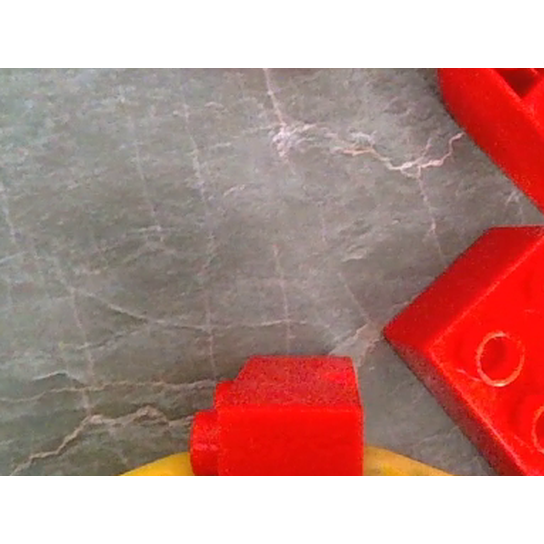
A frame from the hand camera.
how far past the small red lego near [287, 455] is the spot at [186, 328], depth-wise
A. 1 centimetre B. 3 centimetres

B.

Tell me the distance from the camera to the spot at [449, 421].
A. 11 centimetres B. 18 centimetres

A.

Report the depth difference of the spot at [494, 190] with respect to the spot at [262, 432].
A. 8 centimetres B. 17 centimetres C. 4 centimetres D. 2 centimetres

C.

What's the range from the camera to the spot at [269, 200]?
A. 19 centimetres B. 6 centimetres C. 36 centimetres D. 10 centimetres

D.

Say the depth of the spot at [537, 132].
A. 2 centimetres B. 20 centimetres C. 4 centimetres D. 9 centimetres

D.

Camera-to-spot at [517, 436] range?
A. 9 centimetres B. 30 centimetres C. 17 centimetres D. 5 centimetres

A.

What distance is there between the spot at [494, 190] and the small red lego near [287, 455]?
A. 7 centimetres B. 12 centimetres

A.

